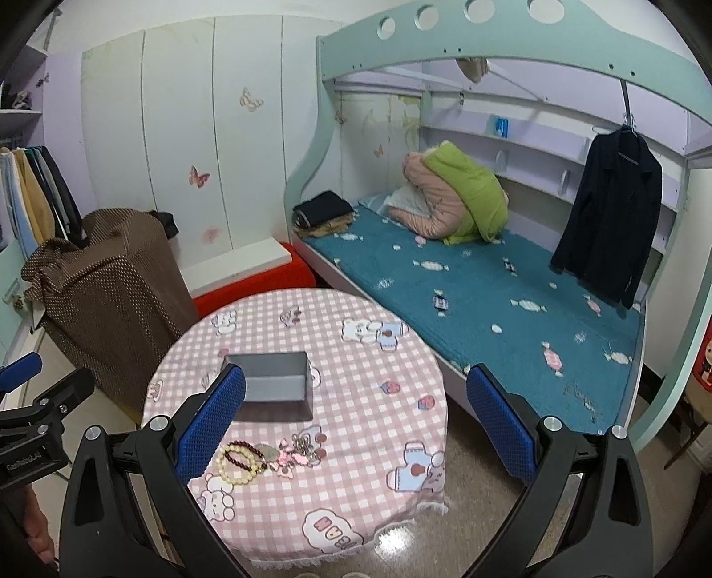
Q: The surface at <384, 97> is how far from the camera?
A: 5 ft or so.
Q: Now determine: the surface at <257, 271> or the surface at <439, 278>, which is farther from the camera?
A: the surface at <257, 271>
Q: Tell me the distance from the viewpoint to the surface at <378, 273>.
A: Somewhere near 4 ft.
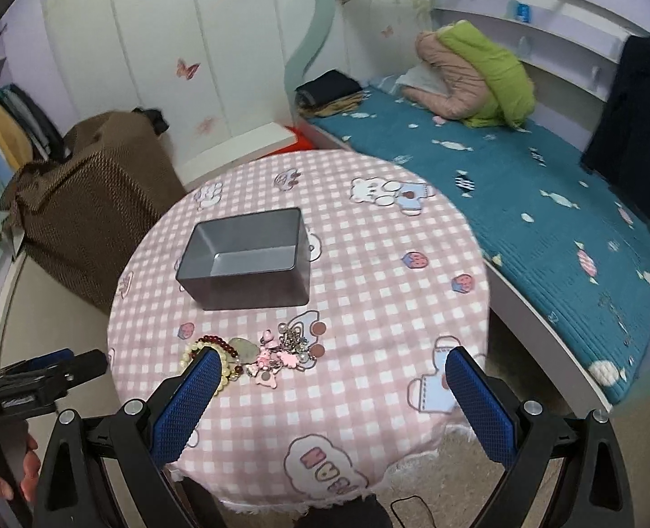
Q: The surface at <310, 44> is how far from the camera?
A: 4 ft or so.
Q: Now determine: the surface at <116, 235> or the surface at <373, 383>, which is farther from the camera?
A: the surface at <116, 235>
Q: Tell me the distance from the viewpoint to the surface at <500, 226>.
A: Somewhere near 2 ft.
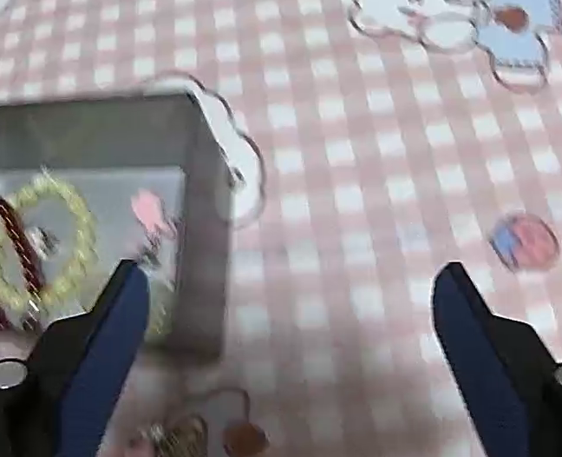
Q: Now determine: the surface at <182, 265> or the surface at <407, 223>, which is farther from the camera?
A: the surface at <407, 223>
